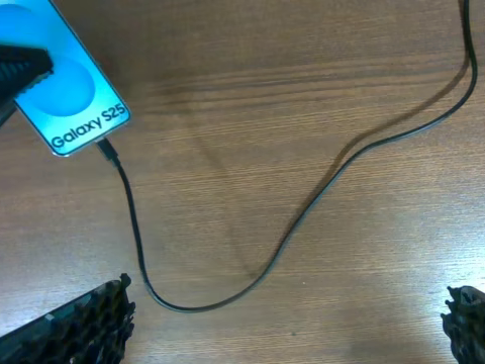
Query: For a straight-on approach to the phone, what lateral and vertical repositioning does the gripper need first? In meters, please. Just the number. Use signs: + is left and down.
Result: (0.181, -0.015)
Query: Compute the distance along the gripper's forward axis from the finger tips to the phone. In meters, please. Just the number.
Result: 0.202
